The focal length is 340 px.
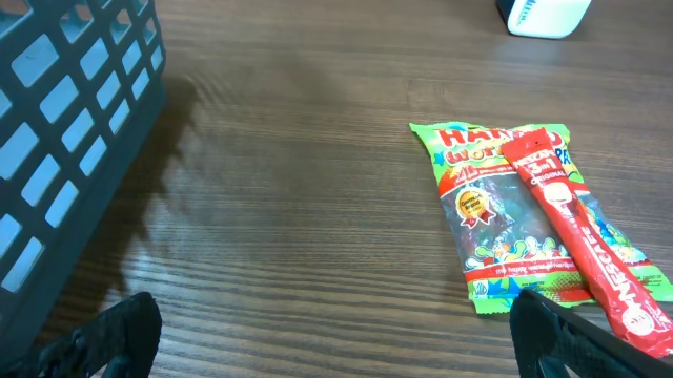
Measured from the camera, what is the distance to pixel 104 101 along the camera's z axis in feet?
0.699

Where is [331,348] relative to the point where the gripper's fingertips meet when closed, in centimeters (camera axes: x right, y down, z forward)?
(-0.3, 6.2, 11.1)

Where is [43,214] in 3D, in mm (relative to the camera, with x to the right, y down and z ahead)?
(-151, 13, 174)

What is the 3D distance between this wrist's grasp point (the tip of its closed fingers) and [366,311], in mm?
134

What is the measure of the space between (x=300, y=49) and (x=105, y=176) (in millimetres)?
244

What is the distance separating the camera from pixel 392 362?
0.668ft

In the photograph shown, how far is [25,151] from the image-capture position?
0.524ft

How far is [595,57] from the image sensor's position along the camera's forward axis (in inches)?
16.36

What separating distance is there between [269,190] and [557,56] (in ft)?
1.274

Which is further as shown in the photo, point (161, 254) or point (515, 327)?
point (161, 254)

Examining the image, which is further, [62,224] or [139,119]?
[139,119]

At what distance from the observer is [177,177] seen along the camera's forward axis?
271 mm

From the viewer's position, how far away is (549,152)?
0.251 m

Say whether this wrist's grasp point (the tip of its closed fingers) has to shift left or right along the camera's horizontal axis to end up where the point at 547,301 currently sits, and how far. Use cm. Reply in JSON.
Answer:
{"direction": "right", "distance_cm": 5.3}

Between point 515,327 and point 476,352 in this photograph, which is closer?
point 515,327

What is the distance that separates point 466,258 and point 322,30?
0.317 meters

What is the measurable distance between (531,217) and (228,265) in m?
0.210

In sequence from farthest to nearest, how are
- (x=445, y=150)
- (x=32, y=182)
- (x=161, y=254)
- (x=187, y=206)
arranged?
1. (x=445, y=150)
2. (x=187, y=206)
3. (x=161, y=254)
4. (x=32, y=182)

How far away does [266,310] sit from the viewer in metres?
0.216

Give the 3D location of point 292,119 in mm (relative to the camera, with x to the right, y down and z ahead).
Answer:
(-42, -66, 319)

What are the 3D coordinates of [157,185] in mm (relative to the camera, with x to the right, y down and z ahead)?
(-141, -4, 266)

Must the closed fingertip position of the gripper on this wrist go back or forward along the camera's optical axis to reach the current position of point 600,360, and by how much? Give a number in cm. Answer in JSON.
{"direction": "back", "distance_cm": 3.1}

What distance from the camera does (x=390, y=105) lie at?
33.9cm

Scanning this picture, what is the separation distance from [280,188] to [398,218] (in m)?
0.095

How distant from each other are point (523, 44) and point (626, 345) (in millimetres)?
450

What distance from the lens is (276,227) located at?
0.825ft

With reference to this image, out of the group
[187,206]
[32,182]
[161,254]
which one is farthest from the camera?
[187,206]
